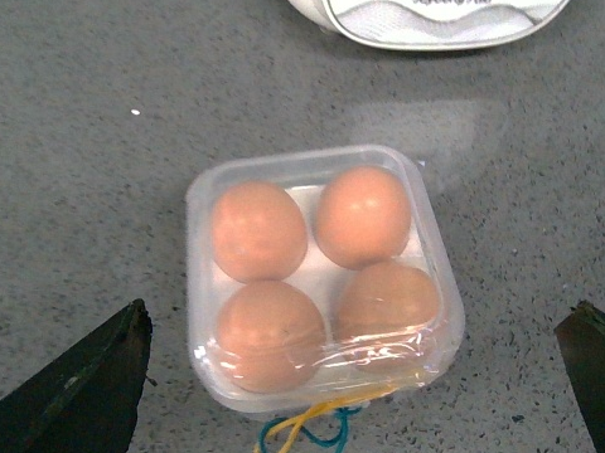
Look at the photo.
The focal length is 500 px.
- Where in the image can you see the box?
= (323,276)
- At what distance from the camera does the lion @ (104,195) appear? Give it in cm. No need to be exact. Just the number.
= No lion in view.
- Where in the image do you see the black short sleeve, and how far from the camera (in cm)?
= Not visible.
